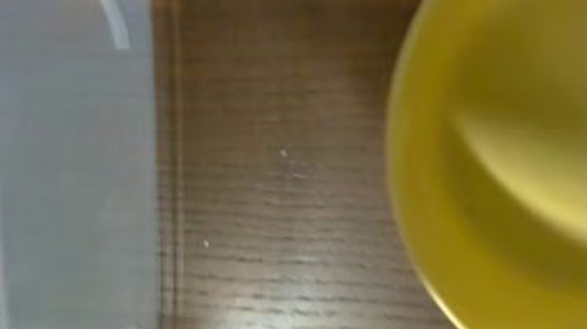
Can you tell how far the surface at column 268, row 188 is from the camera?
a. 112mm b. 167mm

b

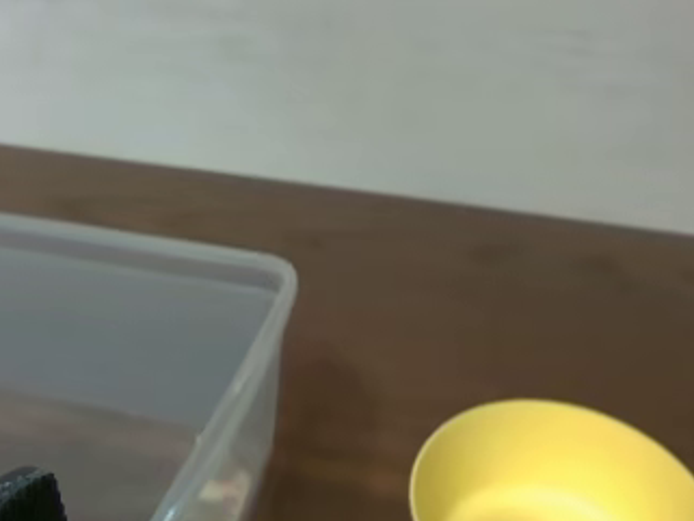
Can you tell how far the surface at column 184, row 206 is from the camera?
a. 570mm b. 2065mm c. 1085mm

a

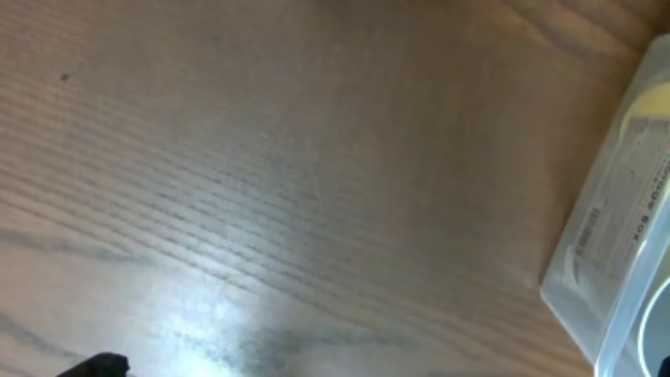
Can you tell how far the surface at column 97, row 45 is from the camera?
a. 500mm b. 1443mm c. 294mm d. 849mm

c

